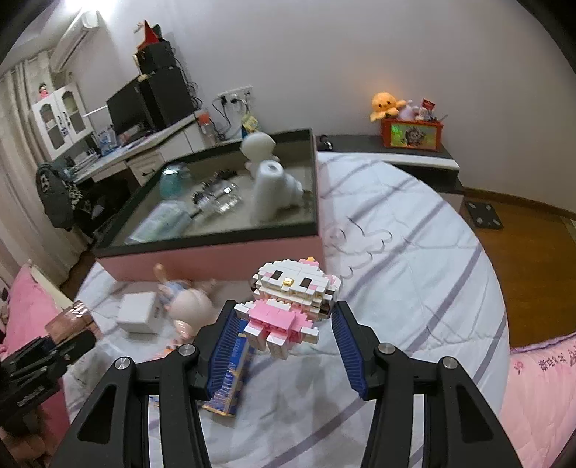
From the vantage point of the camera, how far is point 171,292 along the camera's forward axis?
166 mm

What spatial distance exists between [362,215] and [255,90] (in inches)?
51.12

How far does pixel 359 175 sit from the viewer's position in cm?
29.8

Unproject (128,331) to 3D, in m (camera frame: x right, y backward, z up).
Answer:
(-0.169, -0.180, -0.100)

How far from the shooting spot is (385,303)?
161 millimetres

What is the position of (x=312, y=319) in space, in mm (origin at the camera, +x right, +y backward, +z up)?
(12, -101, -40)

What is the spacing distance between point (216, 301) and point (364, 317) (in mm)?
131

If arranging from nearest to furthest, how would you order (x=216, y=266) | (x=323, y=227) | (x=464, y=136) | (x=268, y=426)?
1. (x=268, y=426)
2. (x=216, y=266)
3. (x=323, y=227)
4. (x=464, y=136)

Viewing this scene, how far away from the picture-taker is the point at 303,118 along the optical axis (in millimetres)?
1251

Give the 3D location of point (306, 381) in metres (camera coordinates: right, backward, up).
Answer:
(0.013, -0.130, -0.099)

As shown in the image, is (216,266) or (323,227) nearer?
(216,266)

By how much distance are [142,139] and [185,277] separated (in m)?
1.406

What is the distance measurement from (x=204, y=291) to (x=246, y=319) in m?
0.113

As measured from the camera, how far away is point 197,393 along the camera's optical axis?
56mm

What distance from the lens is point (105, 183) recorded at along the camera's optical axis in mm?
1425

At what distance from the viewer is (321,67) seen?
100.5 cm

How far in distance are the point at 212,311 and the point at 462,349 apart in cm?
20.3

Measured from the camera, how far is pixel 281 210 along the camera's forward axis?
271mm

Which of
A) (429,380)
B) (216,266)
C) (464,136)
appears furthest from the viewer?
(464,136)

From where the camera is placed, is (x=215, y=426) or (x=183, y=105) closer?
(x=215, y=426)

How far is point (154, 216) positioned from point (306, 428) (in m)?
0.294

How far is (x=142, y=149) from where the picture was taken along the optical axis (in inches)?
38.62

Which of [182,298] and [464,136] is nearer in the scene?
[182,298]
